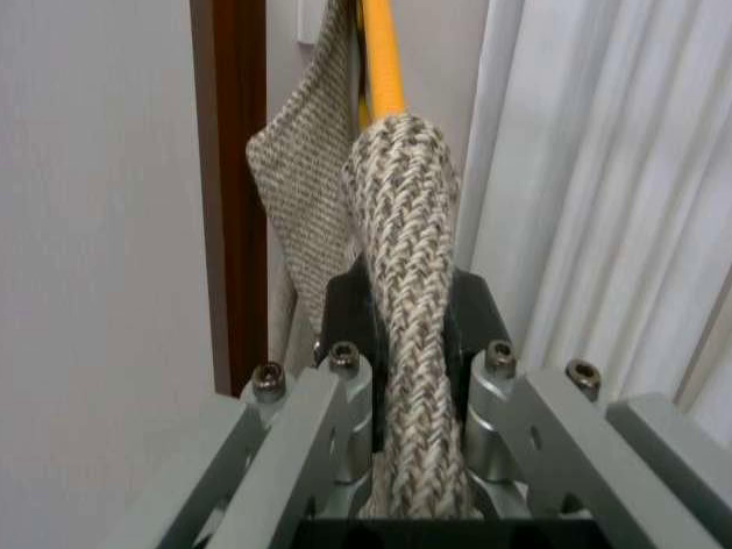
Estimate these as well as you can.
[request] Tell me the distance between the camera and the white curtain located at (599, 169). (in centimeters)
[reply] 40.7 centimetres
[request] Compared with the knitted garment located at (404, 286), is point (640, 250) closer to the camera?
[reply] no
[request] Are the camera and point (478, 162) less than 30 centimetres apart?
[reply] no
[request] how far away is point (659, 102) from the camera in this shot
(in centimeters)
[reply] 36.2 centimetres
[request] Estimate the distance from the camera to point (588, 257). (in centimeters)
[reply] 43.0 centimetres
